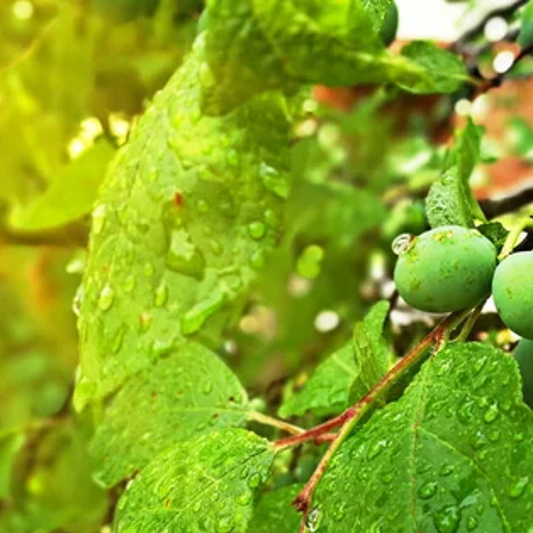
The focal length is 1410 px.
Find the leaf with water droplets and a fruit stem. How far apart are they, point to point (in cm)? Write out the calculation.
Leaf with water droplets: at (180, 230), depth: about 33.3 cm
Fruit stem: at (353, 421), depth: about 30.5 cm
Difference across the image: about 6.0 cm
Depth difference = 33.3 - 30.5 = 2.8 cm
Straight-line distance = sqrt(difference across the image^2 + depth difference^2) = sqrt(6.0^2 + 2.8^2) = 6.6 cm
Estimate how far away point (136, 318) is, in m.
0.33
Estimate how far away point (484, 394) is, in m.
0.28
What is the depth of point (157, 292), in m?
0.34
